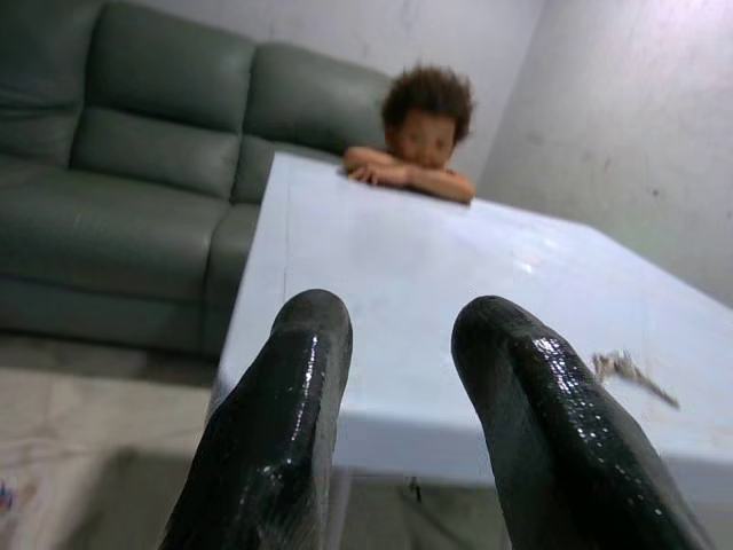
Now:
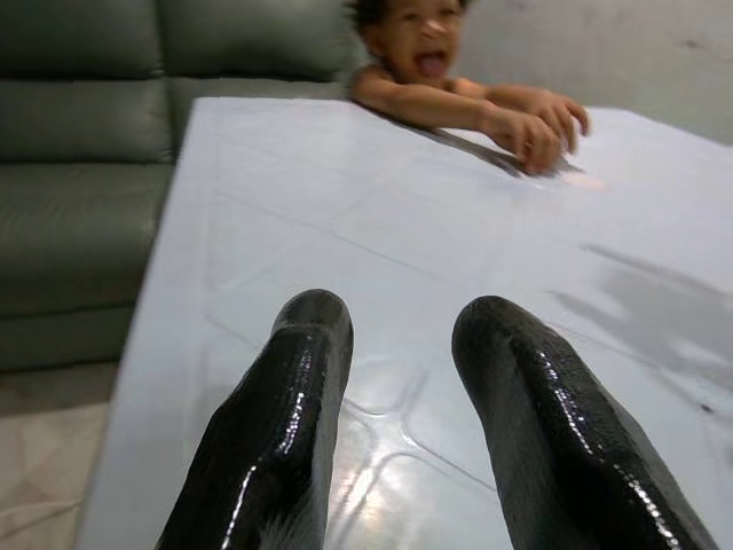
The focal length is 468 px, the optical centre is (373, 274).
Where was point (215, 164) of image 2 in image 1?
[289, 198]
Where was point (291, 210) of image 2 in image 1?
[335, 232]
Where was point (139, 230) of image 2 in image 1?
[199, 244]
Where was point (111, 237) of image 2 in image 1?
[175, 244]
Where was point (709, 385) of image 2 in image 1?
hidden
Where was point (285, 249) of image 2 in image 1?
[329, 248]
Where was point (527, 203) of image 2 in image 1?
[485, 263]
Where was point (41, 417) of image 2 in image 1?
[71, 379]
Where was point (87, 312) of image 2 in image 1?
[135, 299]
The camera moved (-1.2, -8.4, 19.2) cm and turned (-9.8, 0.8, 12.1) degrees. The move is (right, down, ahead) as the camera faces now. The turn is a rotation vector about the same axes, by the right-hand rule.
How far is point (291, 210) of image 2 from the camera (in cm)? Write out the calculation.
Same point in image 1: (335, 232)
Lens distortion: small
Without the rotation = (335, 232) rotated by (9.8, -0.8, -12.1) degrees = (310, 160)
Disparity in y = 160 - 210 = -50 px
Pixels from centre = 160 - 274 = -114 px
Depth = (focal length · move down - pixels from centre · move ahead) / disparity = (468 · (-8.4) - (-114) · 19.2) / (-50) = (-3931.2 - (-2188.8)) / (-50) = -1742.4 / (-50) = 34.8 cm
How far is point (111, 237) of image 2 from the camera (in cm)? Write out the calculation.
Same point in image 1: (175, 244)
Lens distortion: small
Without the rotation = (175, 244) rotated by (9.8, -0.8, -12.1) degrees = (153, 207)
Disparity in x = 153 - 111 = 42 px
Pixels from centre = 153 - 373 = -220 px
Depth = (focal length · move right - pixels from centre · move ahead) / disparity = (468 · (-1.2) - (-220) · 19.2) / 42 = (-561.6 - (-4224)) / 42 = 3662.4 / 42 = 87.2 cm
